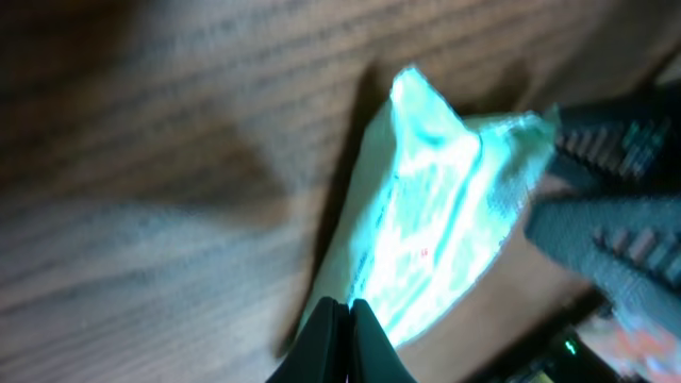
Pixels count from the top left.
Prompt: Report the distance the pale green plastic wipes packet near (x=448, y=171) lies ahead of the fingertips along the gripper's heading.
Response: The gripper's remaining advance to be level with the pale green plastic wipes packet near (x=448, y=171) is 2.0 centimetres.

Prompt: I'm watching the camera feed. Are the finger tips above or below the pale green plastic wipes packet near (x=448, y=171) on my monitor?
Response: In the frame, the finger tips are below the pale green plastic wipes packet near (x=448, y=171).

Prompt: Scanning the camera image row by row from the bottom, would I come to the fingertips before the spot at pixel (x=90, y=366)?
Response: No.

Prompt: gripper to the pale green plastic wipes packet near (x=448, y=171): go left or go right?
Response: Relative to the end effector, the pale green plastic wipes packet near (x=448, y=171) falls on the right.

